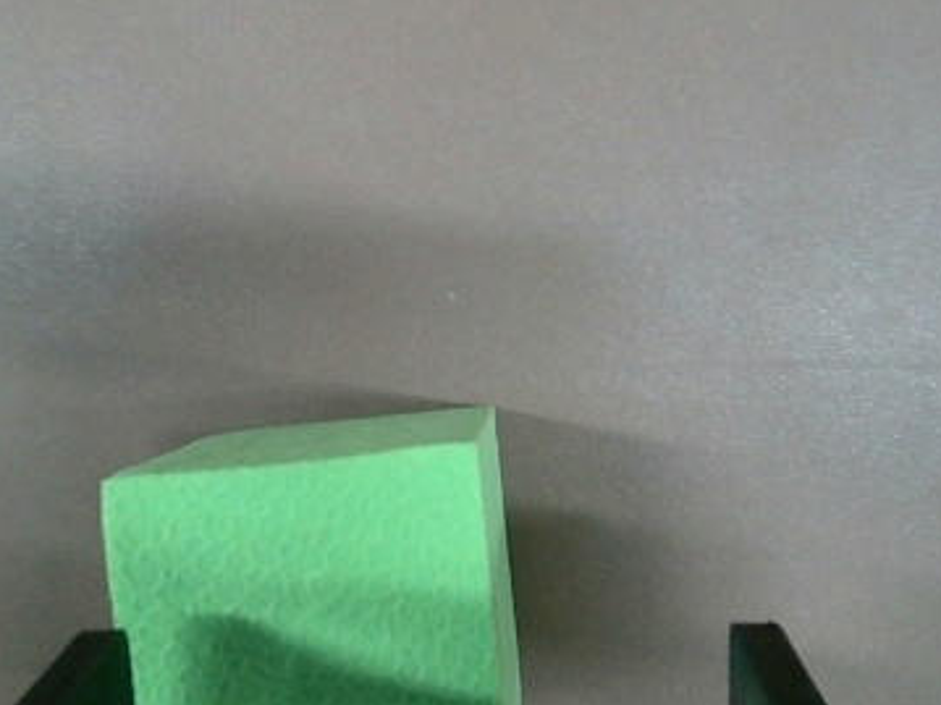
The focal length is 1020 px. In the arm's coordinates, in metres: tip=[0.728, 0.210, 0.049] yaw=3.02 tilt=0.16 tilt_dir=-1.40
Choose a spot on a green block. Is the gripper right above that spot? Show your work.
Green block: pixel (313, 593)
Where the gripper would land: (434, 640)
Offset right in the image ≈ -0.018 m
Offset up in the image ≈ 0.010 m
Image right, in the arm's axes = (cos(yaw), sin(yaw)) = (cos(3.02), sin(3.02)) = (-0.993, 0.121)
Image up, in the arm's axes = (-sin(yaw), cos(yaw)) = (-0.121, -0.993)
Move = offset right × image right + offset up × image up = -0.018 × (-0.993, 0.121) + 0.010 × (-0.121, -0.993) = (0.017, -0.012) m
New position = tip + move = (0.728, 0.210) + (0.017, -0.012) = (0.745, 0.198) m
Distance to move = √(0.017² + (-0.012)²) = 0.021 m
Lined up (within 0.02 m)? 0.021 ≥ 0.02, so no
